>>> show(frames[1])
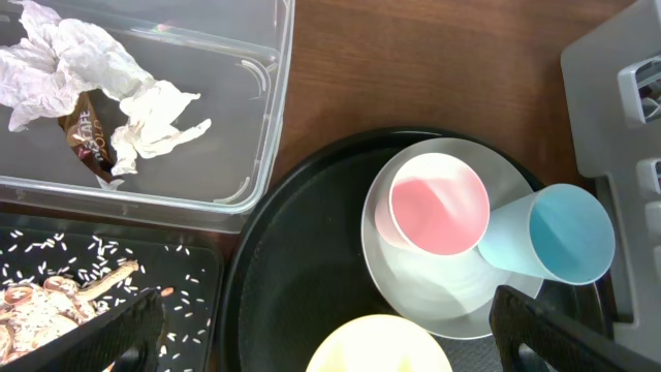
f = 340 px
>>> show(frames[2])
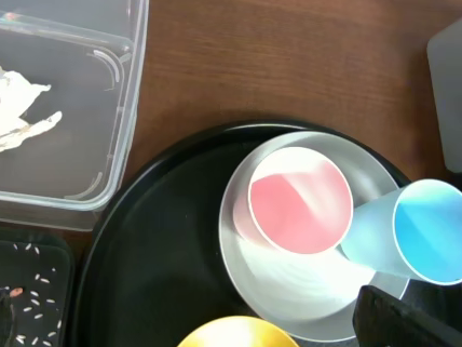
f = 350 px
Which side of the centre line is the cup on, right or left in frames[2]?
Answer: right
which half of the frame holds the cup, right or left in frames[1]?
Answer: right
